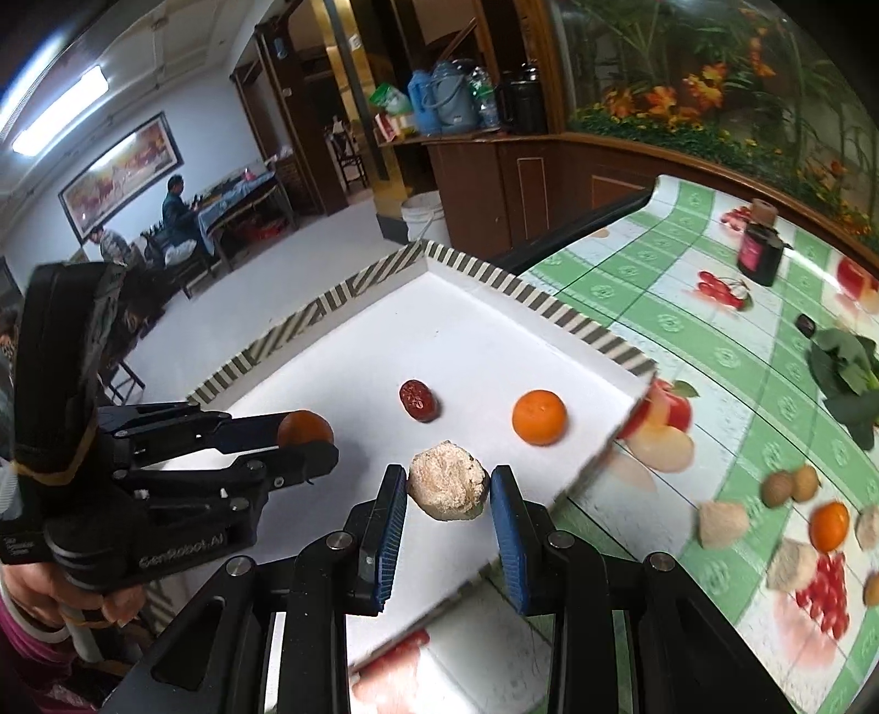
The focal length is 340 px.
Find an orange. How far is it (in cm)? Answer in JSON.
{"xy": [538, 412], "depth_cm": 17.5}
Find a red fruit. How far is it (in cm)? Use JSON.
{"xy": [416, 397], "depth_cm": 20.2}
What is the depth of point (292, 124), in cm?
230.9
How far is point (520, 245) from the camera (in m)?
0.338
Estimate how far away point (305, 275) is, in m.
2.211
